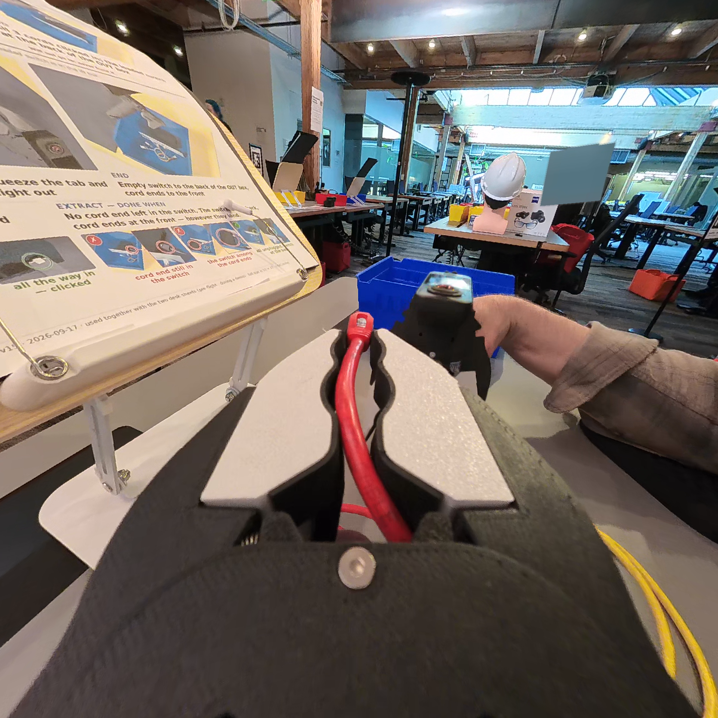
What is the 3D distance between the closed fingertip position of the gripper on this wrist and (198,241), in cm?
17.5

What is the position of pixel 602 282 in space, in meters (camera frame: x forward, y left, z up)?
(4.143, -3.351, 1.057)

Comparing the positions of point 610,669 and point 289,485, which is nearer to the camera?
point 610,669

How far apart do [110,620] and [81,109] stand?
313 millimetres

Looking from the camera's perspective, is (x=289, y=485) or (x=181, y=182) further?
(x=181, y=182)

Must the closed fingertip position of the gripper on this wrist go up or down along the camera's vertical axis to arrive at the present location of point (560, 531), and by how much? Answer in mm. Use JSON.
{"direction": "down", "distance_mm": 43}

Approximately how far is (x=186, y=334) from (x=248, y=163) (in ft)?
0.782

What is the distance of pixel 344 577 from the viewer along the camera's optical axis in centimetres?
5.0

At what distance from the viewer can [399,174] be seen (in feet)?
10.837

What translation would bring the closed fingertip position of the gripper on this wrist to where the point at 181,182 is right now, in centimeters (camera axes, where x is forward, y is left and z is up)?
(10.6, 14.6, 13.5)

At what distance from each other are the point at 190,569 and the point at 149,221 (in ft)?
0.795

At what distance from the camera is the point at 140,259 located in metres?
0.195

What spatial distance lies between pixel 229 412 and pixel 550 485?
0.081 meters

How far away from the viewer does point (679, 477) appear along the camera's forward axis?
1.020ft

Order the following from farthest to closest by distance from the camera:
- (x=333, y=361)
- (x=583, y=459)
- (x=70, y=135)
(x=583, y=459) > (x=70, y=135) > (x=333, y=361)

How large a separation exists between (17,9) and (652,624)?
0.656 meters

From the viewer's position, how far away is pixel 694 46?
426.3 cm

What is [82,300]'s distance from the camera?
6.37 inches

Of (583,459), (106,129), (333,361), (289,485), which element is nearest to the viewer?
(289,485)

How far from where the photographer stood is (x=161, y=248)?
21.0 cm

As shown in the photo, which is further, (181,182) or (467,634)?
(181,182)

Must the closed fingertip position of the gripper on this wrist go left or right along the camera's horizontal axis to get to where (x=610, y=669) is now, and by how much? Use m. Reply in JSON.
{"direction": "right", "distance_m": 0.033}

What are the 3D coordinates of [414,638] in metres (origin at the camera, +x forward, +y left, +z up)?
(0.042, -0.008, -0.039)

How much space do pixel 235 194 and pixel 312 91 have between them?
4.680 m

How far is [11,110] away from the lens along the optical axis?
0.589ft

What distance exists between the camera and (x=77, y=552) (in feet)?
0.737

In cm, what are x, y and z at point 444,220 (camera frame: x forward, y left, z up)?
(220.1, -62.7, 101.5)
